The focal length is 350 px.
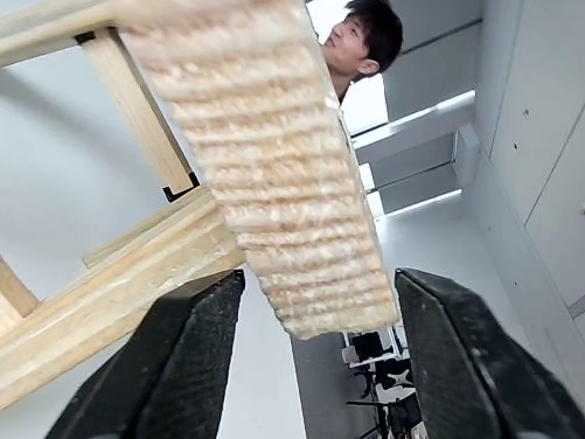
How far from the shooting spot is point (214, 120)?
3.28 inches

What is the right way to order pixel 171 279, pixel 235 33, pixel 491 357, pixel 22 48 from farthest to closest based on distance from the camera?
pixel 22 48 > pixel 171 279 > pixel 235 33 > pixel 491 357

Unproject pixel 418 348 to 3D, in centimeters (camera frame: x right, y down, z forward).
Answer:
(2.9, 3.0, 7.7)

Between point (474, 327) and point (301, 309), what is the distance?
49mm

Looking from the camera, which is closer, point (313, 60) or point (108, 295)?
point (313, 60)

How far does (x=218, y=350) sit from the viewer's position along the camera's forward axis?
0.265 ft

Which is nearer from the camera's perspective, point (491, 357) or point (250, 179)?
point (491, 357)

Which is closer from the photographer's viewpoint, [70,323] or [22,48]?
[70,323]

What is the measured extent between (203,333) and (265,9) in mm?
67

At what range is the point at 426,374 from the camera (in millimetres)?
73

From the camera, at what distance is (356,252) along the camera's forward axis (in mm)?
91

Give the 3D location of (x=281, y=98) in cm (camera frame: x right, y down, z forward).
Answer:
(-0.2, -2.7, 8.2)

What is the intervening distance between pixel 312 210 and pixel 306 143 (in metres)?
0.016

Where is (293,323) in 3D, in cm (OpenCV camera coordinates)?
(0.0, 3.1, 10.2)

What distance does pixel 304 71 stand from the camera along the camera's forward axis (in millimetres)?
81

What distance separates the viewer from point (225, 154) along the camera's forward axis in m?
0.086

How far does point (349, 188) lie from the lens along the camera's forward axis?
0.286 ft

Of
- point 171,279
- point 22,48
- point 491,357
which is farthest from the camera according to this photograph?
point 22,48

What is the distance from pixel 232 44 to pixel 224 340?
65mm

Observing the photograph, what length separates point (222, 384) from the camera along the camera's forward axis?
0.268 ft

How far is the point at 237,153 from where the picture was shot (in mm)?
86
